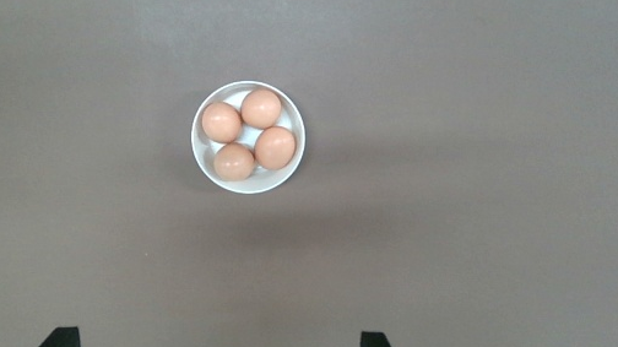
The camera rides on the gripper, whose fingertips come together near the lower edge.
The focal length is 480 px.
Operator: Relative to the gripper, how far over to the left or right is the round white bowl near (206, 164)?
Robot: 3.9 cm to the left, approximately.
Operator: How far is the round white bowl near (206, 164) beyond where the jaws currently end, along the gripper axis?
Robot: Approximately 35.4 cm.
